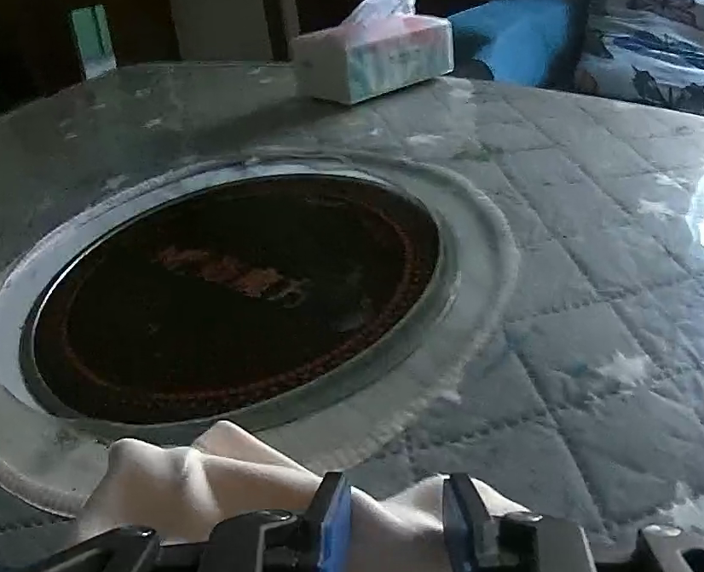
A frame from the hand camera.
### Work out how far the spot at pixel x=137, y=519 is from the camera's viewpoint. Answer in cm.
17.3 cm

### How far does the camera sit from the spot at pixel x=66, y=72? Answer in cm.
383.6 cm

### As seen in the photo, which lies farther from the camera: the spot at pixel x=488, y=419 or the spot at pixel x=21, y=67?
the spot at pixel x=21, y=67

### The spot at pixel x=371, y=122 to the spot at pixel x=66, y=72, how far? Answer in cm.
410.7 cm

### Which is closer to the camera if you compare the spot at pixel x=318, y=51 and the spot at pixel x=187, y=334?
the spot at pixel x=187, y=334

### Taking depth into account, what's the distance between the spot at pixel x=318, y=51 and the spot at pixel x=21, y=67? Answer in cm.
425.5 cm

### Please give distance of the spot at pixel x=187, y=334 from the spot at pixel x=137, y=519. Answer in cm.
13.3 cm

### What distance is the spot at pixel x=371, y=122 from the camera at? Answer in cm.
49.3 cm

